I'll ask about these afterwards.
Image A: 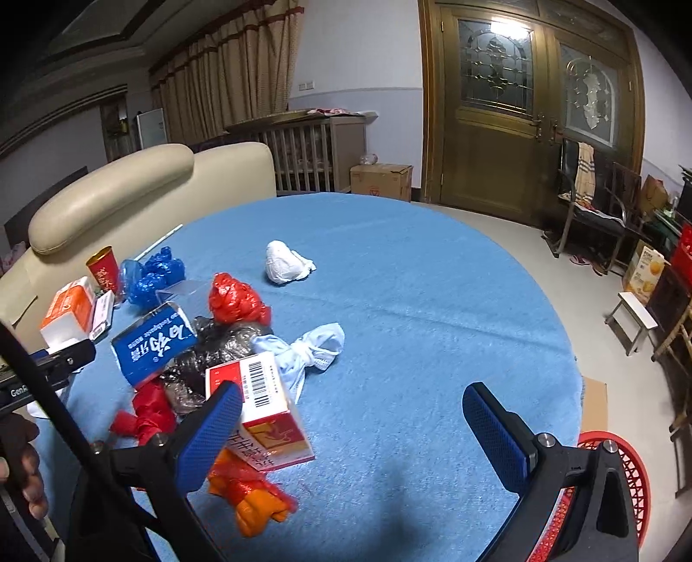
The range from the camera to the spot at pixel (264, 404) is 11.8 centimetres.
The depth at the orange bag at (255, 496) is 12.2 centimetres.
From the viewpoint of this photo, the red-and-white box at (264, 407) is 11.7 centimetres away.
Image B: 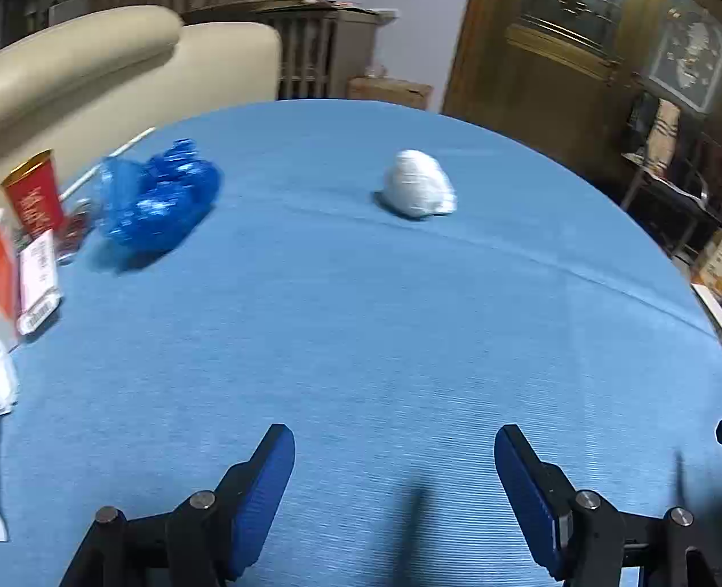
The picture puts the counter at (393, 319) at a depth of 20.7 centimetres.
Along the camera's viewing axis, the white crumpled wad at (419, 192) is 27.3 centimetres out.
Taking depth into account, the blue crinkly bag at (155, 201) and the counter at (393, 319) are 18.1 centimetres apart.
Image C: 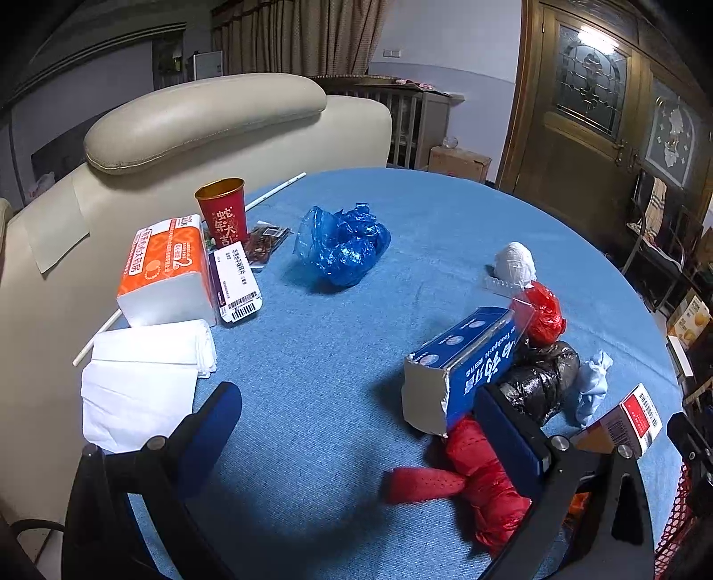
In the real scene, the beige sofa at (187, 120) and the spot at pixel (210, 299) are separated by 30.1 centimetres, point to point.
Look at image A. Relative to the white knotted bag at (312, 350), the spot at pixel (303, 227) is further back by 27.7 centimetres.
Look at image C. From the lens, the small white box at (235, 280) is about 27.0 centimetres away.
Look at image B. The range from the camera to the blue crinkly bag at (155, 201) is 20.8 centimetres.
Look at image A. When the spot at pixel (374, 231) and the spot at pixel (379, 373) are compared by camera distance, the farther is the spot at pixel (374, 231).
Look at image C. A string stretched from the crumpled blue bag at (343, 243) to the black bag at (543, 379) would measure 22.0 centimetres.
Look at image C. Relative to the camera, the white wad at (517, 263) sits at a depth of 28.4 centimetres.
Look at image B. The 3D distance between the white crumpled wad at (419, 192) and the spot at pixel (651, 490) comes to 27.2 centimetres.
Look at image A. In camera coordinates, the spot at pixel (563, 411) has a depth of 17.3 centimetres.
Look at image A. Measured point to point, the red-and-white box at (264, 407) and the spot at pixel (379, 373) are 13.5 centimetres apart.
